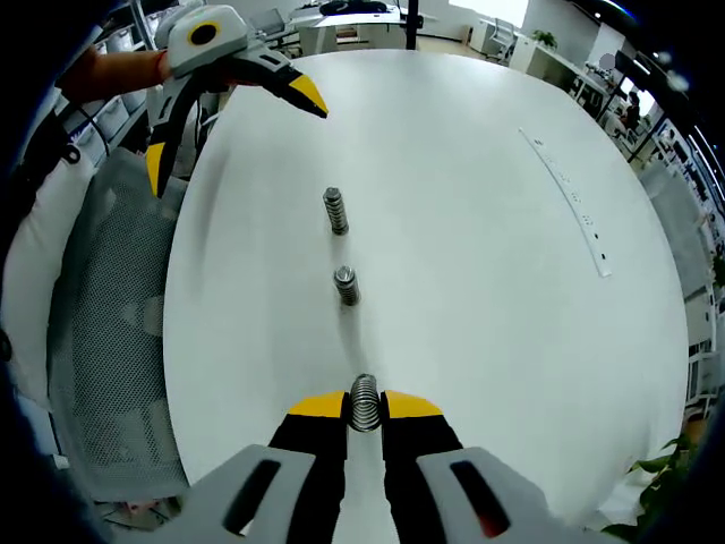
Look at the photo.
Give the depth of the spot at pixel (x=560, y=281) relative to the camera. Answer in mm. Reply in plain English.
It's about 212 mm away.
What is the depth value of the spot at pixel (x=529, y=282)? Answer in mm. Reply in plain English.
Close to 213 mm.
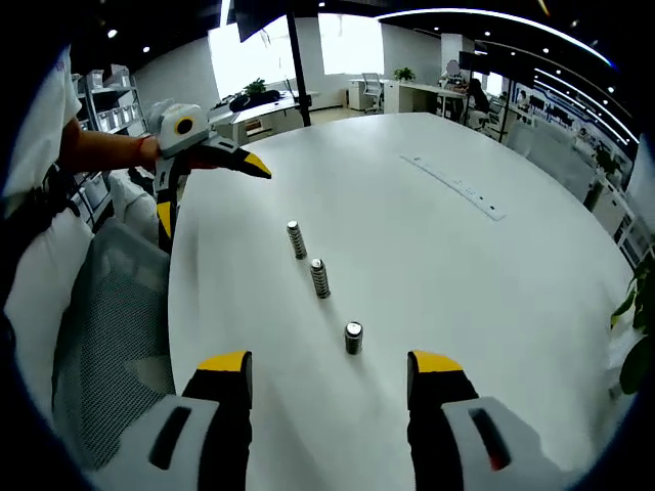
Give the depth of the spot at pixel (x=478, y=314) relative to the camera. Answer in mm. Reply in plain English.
It's about 213 mm away.
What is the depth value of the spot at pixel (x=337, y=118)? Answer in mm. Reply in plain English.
Close to 3578 mm.
